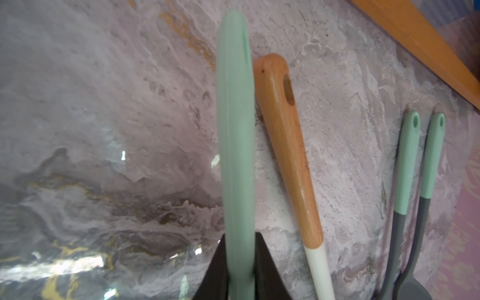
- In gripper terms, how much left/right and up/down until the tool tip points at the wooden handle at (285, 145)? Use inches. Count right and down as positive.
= [1.0, -1.7]
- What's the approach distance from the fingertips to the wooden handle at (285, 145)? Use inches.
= 1.1
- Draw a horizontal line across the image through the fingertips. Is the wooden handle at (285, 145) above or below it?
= above
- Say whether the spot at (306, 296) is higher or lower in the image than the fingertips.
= lower
